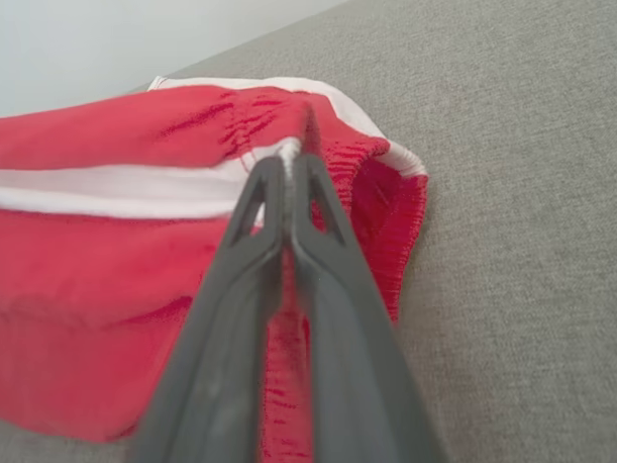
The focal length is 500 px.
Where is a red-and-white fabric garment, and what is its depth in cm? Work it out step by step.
Position in the image: (11, 235)
Opposite edges: (38, 113), (100, 440)
Apparent span = sqrt((100 - 38)**2 + (440 - 113)**2) = 333 px
Physical span ~ 13.6 cm
Distance = focal length * physical span / apparent span = 500 * 13.6 / 333 = 20.4 cm
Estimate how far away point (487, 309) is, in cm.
16.4
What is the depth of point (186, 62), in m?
0.702
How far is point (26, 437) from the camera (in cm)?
21.7
